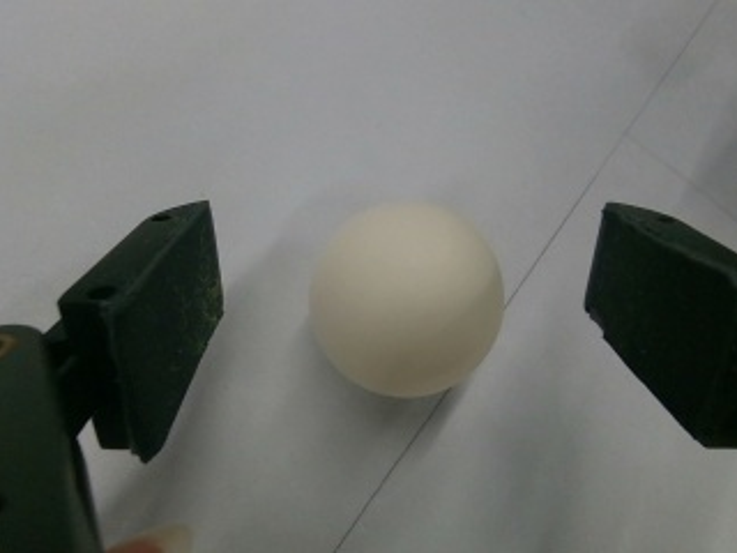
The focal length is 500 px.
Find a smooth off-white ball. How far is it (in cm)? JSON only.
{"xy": [404, 293], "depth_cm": 8.7}
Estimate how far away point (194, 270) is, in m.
0.091
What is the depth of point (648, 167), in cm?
16.7
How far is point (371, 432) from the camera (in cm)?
11.4
